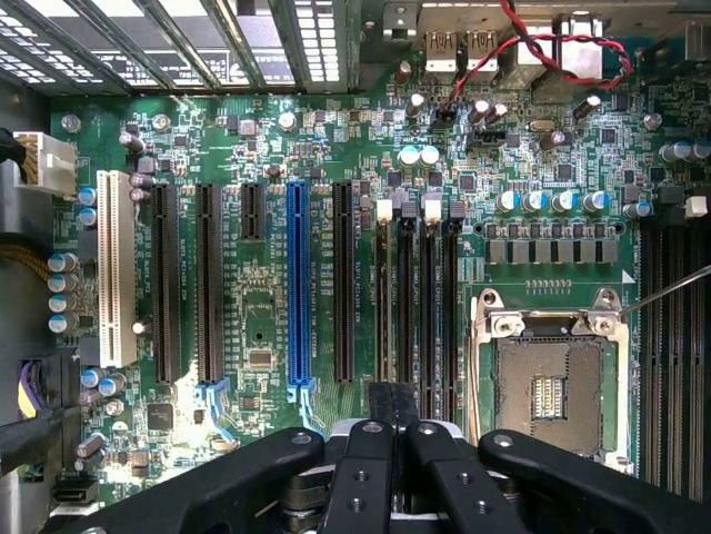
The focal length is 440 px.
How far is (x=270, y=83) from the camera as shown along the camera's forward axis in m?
0.19

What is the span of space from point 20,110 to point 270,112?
0.11m

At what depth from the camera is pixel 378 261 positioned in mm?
200

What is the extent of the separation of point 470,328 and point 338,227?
0.248ft

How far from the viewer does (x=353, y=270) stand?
0.652 ft

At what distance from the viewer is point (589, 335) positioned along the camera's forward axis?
0.20 m

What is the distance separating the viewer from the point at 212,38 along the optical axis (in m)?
0.20

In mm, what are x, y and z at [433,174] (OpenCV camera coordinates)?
(36, -45, 200)

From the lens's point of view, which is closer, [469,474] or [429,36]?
[469,474]

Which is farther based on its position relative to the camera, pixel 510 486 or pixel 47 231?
pixel 47 231

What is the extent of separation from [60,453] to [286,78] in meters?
0.19

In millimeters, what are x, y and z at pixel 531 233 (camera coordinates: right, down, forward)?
(81, -18, 200)

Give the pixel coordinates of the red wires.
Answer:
(543,57)

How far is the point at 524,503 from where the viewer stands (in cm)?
9.7

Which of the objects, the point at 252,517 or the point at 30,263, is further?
the point at 30,263

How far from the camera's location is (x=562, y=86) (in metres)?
0.19

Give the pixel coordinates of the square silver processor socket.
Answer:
(550,384)

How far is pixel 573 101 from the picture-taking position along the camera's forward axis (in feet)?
0.66
